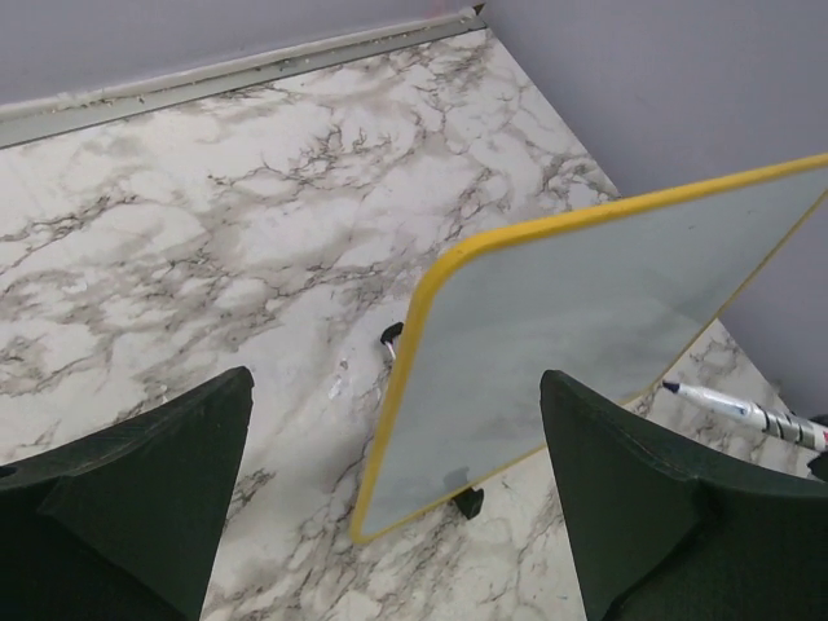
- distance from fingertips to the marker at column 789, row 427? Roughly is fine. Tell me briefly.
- My estimate: 6 in.
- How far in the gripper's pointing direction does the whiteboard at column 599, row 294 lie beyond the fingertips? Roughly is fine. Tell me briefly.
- About 4 in, forward only.
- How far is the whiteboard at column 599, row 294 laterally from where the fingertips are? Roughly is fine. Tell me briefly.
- 4 in to the right, roughly.
